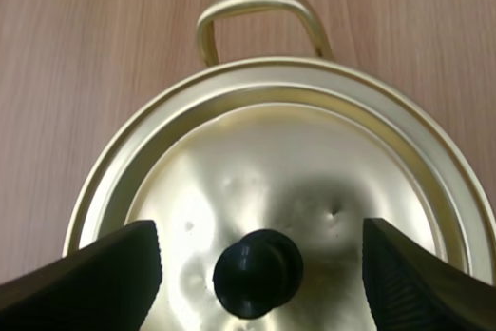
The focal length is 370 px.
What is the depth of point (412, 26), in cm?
22.1
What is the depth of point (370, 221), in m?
0.113
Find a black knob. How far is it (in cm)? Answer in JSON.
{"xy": [258, 269], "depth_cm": 11.0}
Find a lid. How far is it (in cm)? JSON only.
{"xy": [298, 147], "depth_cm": 14.8}
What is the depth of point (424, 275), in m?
0.074
